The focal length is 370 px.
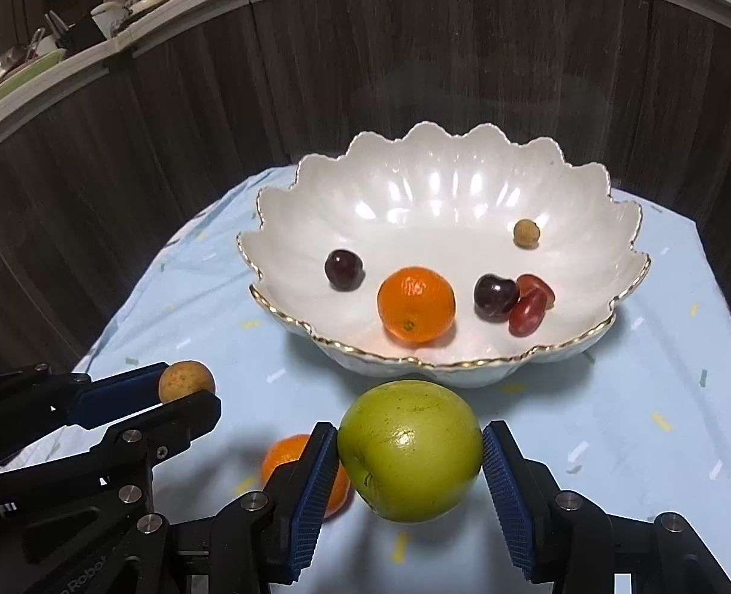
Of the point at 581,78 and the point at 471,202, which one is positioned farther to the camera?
the point at 581,78

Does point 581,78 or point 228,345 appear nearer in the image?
point 228,345

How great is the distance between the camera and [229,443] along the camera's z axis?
0.21m

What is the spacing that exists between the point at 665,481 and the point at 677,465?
0.01 metres

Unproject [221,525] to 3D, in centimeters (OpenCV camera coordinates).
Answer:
(-3.3, 4.8, 6.6)

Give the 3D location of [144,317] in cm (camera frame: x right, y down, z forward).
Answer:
(-20.7, 1.4, 30.1)

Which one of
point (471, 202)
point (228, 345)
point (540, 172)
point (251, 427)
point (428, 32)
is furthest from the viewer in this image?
point (428, 32)

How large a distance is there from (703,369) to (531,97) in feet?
1.41

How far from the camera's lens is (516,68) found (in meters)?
0.42

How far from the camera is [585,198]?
25.6 cm

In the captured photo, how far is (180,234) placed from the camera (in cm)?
41.9

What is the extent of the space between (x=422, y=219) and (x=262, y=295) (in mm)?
189

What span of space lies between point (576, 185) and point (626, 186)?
313 millimetres

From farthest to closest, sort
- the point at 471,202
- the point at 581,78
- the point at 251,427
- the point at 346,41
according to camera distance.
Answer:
the point at 346,41 → the point at 581,78 → the point at 471,202 → the point at 251,427

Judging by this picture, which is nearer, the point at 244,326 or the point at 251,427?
the point at 251,427

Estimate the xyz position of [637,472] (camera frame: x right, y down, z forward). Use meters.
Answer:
(0.146, 0.093, 0.144)

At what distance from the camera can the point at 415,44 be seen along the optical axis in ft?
1.46

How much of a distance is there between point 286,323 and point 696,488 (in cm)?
25.2

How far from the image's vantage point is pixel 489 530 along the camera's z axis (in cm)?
14.6

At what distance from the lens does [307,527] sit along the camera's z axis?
0.252ft

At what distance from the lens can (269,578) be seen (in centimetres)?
6.0

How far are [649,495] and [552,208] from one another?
0.782ft

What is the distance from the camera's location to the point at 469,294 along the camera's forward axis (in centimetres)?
25.9
